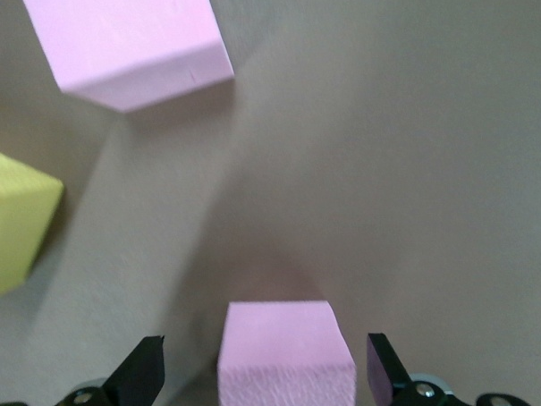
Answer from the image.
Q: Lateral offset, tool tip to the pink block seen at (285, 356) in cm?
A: Right by 0.9 centimeters.
